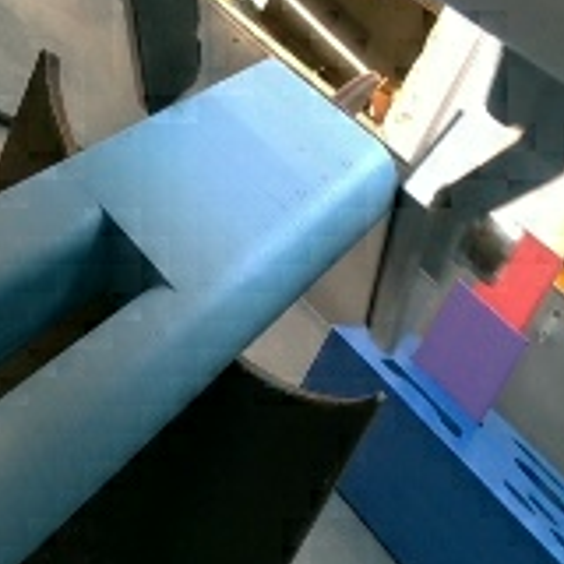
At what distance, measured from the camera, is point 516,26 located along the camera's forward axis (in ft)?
0.25

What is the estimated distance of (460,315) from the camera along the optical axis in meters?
0.37

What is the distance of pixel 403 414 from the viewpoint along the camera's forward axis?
271 mm

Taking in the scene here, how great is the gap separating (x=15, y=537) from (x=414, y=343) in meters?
0.38

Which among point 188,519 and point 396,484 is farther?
point 396,484

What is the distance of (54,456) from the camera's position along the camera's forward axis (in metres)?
0.09

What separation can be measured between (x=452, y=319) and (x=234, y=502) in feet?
0.90

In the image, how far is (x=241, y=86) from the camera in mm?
161

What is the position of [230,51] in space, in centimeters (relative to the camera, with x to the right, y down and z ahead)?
(-6.0, -20.1, 63.7)

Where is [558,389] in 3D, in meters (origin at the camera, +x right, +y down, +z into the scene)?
(0.242, 0.071, 0.496)

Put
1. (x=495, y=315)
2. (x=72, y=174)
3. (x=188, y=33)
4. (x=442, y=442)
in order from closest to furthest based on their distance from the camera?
(x=72, y=174) < (x=188, y=33) < (x=442, y=442) < (x=495, y=315)

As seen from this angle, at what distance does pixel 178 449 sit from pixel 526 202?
0.55m

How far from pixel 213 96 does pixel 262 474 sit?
8.0 cm

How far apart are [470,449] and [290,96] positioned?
188mm

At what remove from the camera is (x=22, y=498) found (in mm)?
83

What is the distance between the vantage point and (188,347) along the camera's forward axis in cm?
10.6

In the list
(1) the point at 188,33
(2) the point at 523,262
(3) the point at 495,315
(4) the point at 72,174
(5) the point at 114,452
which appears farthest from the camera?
(2) the point at 523,262

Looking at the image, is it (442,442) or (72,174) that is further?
(442,442)

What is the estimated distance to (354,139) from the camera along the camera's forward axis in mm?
155

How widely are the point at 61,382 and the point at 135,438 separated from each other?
16 millimetres

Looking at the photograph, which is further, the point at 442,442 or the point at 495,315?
the point at 495,315

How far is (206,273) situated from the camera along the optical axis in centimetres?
11.2

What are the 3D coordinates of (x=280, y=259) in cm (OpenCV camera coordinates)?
(-0.1, -0.4, 12.5)
